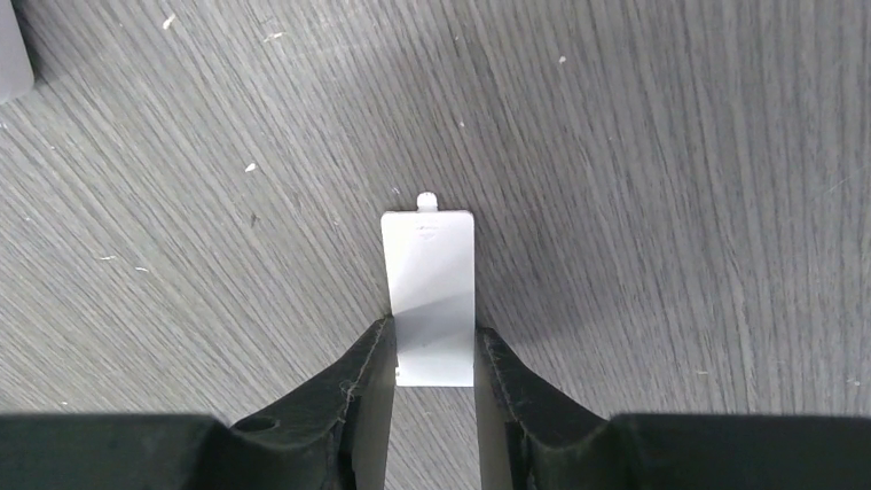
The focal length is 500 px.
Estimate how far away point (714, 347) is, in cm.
14.9
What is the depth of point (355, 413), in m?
0.079
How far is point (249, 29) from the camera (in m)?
0.106
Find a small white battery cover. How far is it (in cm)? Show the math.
Location: (429, 235)
Endpoints: (389, 290), (473, 289)
Apparent span = sqrt((473 - 389)^2 + (290 - 289)^2) = 84 px
Physical span ≈ 2.4 cm
Depth = focal length * physical span / apparent span = 500 * 2.4 / 84 = 14.3 cm
